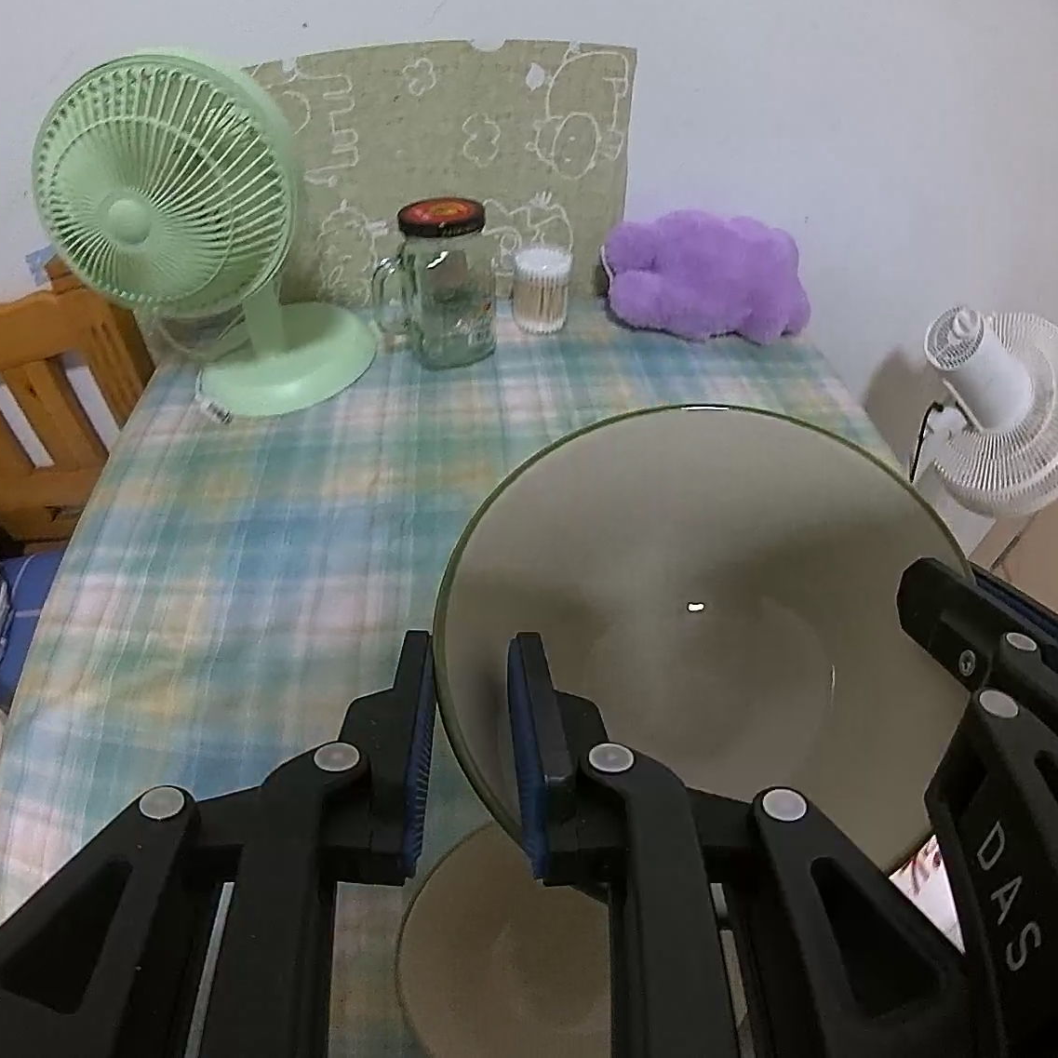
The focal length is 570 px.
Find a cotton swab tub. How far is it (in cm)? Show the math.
Position in the image: (542, 291)
Edge pixels: (512, 288), (569, 291)
Size in pixels = sqrt((569 - 512)^2 + (291 - 288)^2) = 57 px
Real size: about 5.4 cm
Distance from the camera = focal length * real size / size in pixels = 570 * 5.4 / 57 = 54.0 cm
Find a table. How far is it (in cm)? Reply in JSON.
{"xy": [277, 519], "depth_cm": 39.2}
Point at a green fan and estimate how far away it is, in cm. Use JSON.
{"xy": [166, 194], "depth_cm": 28.1}
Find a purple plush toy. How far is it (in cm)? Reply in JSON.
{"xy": [705, 277], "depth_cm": 49.0}
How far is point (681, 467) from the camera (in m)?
0.150
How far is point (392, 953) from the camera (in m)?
0.205
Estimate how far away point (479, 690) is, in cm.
11.3
